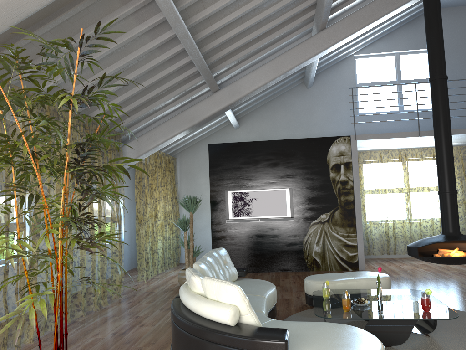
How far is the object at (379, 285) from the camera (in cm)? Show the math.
Opposite edges: (379, 267), (380, 300)
Actual size ≈ 32.7 cm
Size in pixels = sqrt((380 - 379)^2 + (300 - 267)^2) = 33 px
Focal length ≈ 400 px
Distance = focal length * actual size / size in pixels = 400 * 32.7 / 33 = 396.4 cm
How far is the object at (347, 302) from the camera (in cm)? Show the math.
Opposite edges: (345, 290), (347, 311)
Actual size ≈ 19.4 cm
Size in pixels = sqrt((347 - 345)^2 + (311 - 290)^2) = 21 px
Distance = focal length * actual size / size in pixels = 400 * 19.4 / 21 = 369.5 cm
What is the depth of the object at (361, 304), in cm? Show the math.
Opposite edges: (351, 302), (370, 302)
Actual size ≈ 18.1 cm
Size in pixels = 370 - 351 = 19 px
Distance = focal length * actual size / size in pixels = 400 * 18.1 / 19 = 381.1 cm
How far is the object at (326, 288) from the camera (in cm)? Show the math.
Opposite edges: (326, 280), (327, 299)
Actual size ≈ 18.9 cm
Size in pixels = sqrt((327 - 326)^2 + (299 - 280)^2) = 19 px
Distance = focal length * actual size / size in pixels = 400 * 18.9 / 19 = 397.9 cm
